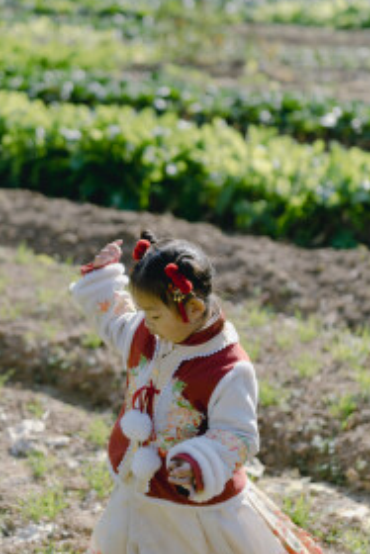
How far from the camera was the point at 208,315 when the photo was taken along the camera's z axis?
3.20 m

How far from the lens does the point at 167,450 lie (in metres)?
3.27

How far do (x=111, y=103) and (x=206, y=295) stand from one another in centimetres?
802

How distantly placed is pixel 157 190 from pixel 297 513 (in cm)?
427

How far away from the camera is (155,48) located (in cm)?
1530

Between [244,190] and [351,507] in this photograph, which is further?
[244,190]

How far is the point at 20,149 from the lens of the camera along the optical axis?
891cm

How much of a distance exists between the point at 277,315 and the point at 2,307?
143cm

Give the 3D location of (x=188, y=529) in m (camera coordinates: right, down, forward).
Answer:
(0.01, 0.69, 3.32)

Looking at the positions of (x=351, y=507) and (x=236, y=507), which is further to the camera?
(x=351, y=507)

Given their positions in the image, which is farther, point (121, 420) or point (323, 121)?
point (323, 121)

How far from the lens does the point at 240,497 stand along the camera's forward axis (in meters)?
3.34

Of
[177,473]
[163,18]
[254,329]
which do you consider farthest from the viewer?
[163,18]

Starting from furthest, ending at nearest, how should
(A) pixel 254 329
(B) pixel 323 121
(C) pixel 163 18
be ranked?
(C) pixel 163 18, (B) pixel 323 121, (A) pixel 254 329

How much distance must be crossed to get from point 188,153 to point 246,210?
722 mm

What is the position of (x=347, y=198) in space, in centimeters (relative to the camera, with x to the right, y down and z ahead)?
(103, -50, 762)

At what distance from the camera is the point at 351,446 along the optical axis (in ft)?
15.8

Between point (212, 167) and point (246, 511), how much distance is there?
4.96 metres

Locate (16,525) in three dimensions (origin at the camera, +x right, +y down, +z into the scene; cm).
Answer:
(-59, 87, 421)

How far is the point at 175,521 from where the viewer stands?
3.33 m

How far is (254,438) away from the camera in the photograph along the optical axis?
317 centimetres

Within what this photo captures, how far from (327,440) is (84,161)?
13.8ft

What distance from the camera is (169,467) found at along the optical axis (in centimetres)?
304
